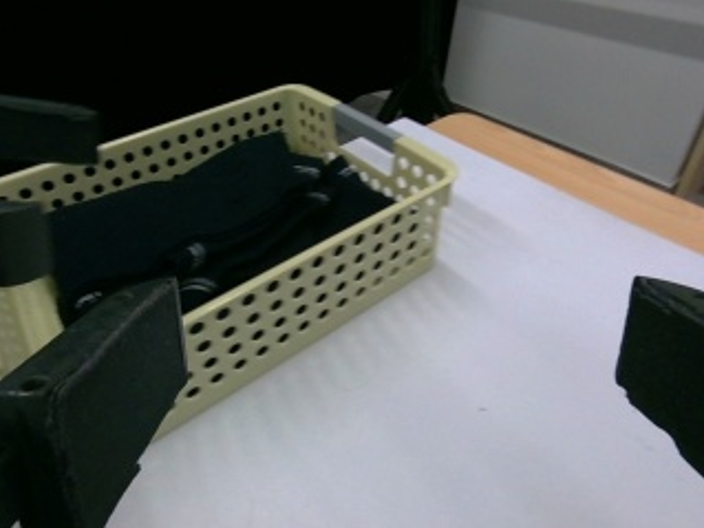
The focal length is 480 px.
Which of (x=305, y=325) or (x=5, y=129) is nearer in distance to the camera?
(x=5, y=129)

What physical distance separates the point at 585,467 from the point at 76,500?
25.2 centimetres

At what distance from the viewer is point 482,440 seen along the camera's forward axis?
260 mm

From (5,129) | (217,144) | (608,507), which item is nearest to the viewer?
(5,129)

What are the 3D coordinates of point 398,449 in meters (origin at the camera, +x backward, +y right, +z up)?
(-0.260, 0.025, -0.101)

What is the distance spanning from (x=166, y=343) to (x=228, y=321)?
0.564 feet

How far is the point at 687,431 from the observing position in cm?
7.7

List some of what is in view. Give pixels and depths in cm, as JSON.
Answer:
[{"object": "black cloth", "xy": [179, 206], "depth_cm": 35.7}, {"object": "yellow basket", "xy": [378, 235], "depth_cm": 29.5}]

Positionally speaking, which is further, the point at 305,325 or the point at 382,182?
the point at 382,182

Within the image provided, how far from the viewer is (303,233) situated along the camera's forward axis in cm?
35.5

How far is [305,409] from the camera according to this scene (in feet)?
0.927

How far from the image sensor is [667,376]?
80 mm

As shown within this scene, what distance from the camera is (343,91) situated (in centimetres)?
145.3

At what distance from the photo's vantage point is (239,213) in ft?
1.148

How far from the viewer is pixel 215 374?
0.271m

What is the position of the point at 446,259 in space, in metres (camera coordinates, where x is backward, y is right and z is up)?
(-0.370, 0.073, 0.003)

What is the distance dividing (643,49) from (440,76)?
0.532 meters

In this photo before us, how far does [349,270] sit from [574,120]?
4.507ft
